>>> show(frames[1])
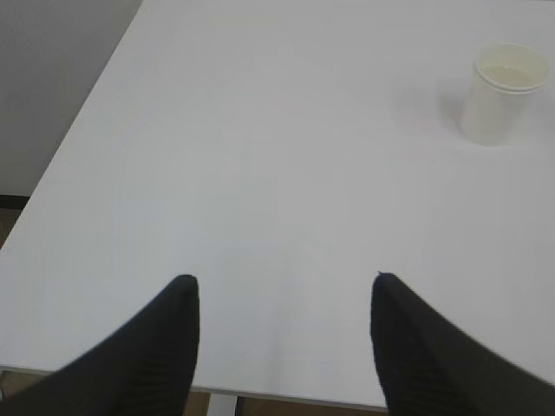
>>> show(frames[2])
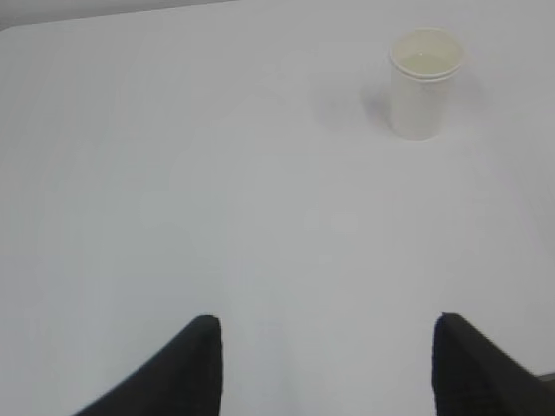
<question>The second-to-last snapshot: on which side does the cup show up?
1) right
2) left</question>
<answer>1)</answer>
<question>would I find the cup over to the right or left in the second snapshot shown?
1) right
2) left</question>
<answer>1)</answer>
